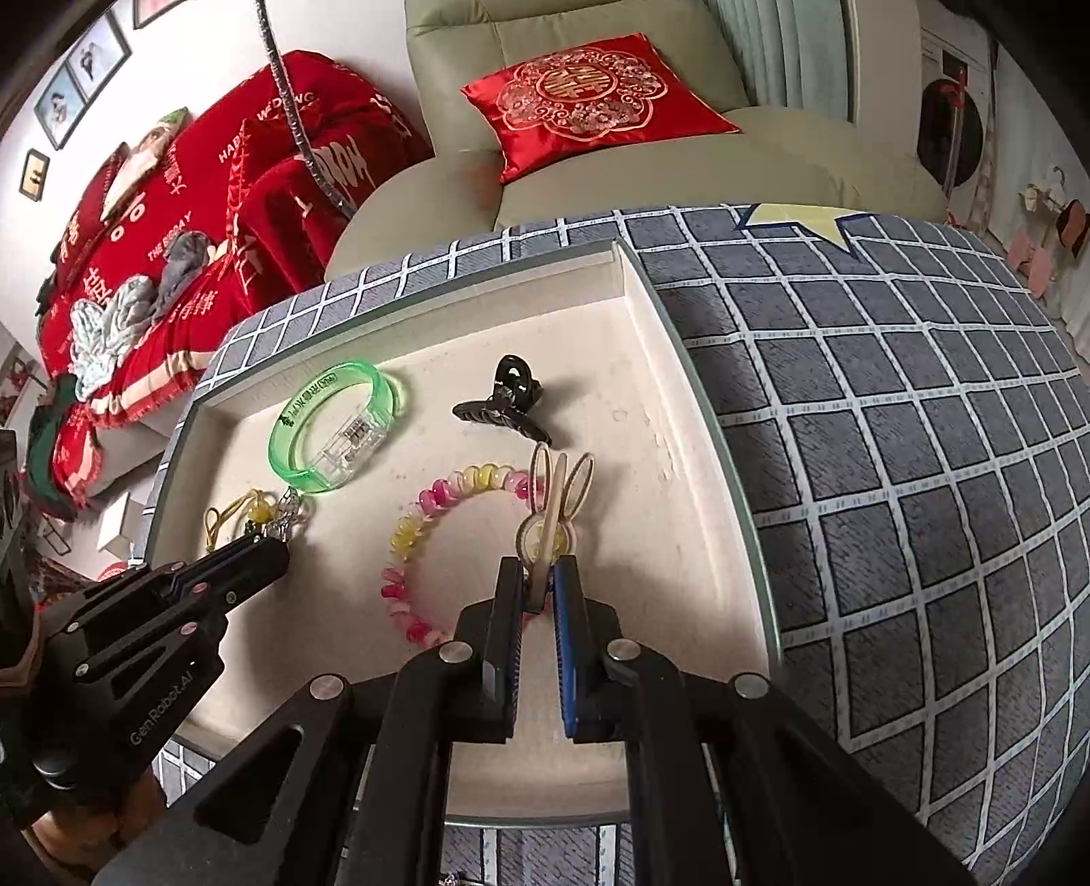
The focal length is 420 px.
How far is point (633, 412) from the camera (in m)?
0.162
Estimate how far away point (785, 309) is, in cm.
17.1
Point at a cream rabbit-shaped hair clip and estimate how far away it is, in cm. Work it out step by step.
Pixel: (558, 493)
Opposite edges: (521, 524), (576, 536)
Span in pixels = sqrt((576 - 521)^2 + (536 - 524)^2) = 56 px
Physical span: about 2.0 cm
Distance = focal length * physical span / span in pixels = 420 * 2.0 / 56 = 15.0 cm
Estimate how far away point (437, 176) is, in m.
0.548
